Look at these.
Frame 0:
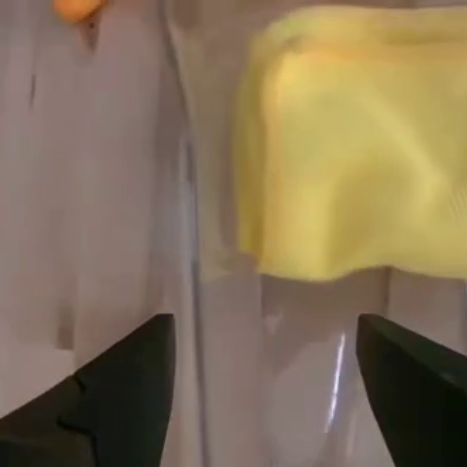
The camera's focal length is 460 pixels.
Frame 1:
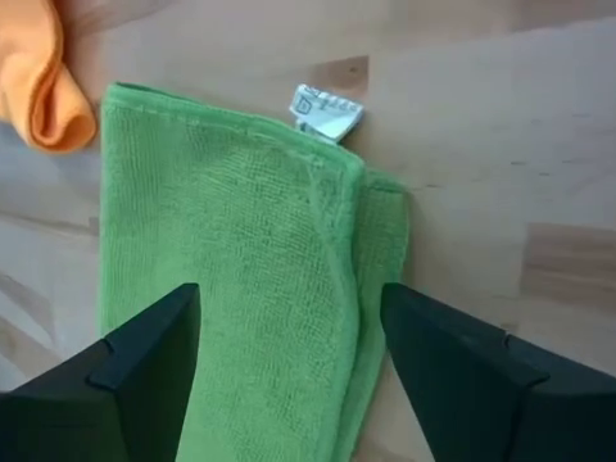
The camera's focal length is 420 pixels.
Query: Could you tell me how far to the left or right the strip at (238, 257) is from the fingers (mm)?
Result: Left: 19 mm
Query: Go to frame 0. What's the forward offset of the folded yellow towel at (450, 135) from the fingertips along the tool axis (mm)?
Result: 60 mm
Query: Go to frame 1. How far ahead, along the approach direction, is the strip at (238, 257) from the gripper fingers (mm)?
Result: 46 mm
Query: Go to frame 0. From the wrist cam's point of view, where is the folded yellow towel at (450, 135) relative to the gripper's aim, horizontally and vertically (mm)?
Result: Right: 61 mm, then up: 40 mm
